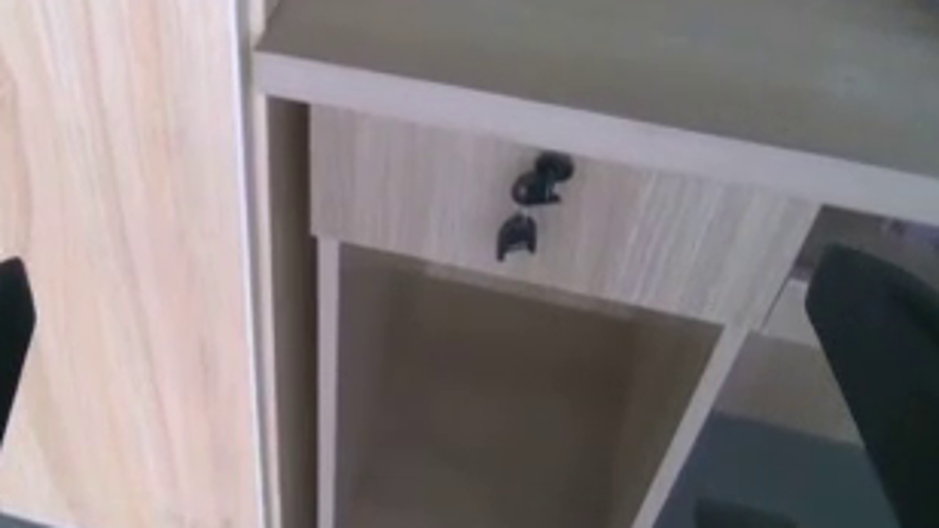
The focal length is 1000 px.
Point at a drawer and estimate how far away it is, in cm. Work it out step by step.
Position in the image: (678, 245)
Edge pixels: (312, 171), (790, 266)
Span in the image = √((790 − 312)² + (266 − 171)²) = 487 px
Actual span ≈ 28.3 cm
Distance = focal length × actual span / span in the image = 1000 × 28.3 / 487 = 58.1 cm
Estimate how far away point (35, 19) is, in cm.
57.1
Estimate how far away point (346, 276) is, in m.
0.713
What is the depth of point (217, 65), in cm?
55.6
